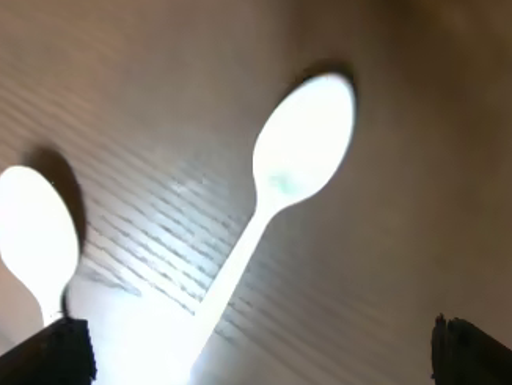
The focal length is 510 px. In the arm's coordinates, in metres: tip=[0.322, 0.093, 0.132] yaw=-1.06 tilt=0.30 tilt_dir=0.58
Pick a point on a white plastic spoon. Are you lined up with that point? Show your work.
White plastic spoon: pixel (300, 143)
Going straight down, the gripper lands at: (260, 191)
Offset right in the picture ≈ 0.018 m
Offset up in the picture ≈ 0.023 m
Picture right, in the arm's axes = (cos(yaw), sin(yaw)) = (cos(-1.06), sin(-1.06)) = (0.489, -0.872)
Picture up, in the arm's axes = (-sin(yaw), cos(yaw)) = (0.872, 0.489)
Move = offset right * picture right + offset up * picture up = 0.018 * (0.489, -0.872) + 0.023 * (0.872, 0.489) = (0.029, -0.004) m
Target = tip + move = (0.322, 0.093) + (0.029, -0.004) = (0.351, 0.089) m
Length of the move = sqrt(0.029^2 + (-0.004)^2) = 0.029 m
Lined up (within 0.02 m)? 0.029 >= 0.02, so no
